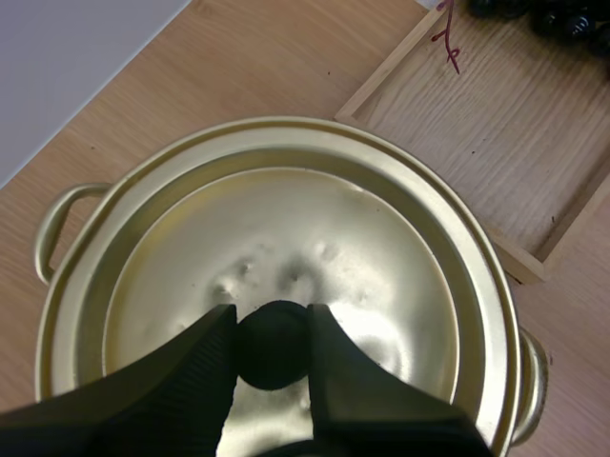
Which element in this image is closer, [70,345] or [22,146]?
[70,345]

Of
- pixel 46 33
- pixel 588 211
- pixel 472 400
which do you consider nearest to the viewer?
pixel 472 400

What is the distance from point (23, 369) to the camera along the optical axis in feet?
0.743

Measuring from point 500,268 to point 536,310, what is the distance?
0.437 feet

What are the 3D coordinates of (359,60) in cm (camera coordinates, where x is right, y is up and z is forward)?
(3.4, 11.9, 26.4)

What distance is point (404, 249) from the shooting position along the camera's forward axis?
143mm

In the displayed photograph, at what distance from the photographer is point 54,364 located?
13.0 centimetres

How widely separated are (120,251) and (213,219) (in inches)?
1.46

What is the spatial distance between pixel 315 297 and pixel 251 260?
0.029 m

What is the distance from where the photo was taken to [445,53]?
25.4cm

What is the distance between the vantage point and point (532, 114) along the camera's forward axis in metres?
0.247

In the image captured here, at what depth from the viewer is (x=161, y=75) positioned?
0.262m

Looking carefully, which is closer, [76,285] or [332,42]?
[76,285]

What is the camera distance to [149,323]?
140 millimetres

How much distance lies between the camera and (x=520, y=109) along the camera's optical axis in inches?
9.74

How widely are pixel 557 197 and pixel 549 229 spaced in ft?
0.074

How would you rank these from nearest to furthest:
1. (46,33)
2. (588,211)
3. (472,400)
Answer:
(472,400), (588,211), (46,33)

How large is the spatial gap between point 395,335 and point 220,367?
6.6cm

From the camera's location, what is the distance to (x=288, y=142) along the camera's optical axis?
0.141 metres

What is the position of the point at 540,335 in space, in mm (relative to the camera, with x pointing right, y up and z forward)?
(144, -69, 230)

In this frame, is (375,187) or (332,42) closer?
(375,187)

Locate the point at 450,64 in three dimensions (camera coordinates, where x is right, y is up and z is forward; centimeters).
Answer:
(9.6, 11.2, 25.3)

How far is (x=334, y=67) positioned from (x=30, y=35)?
221 mm
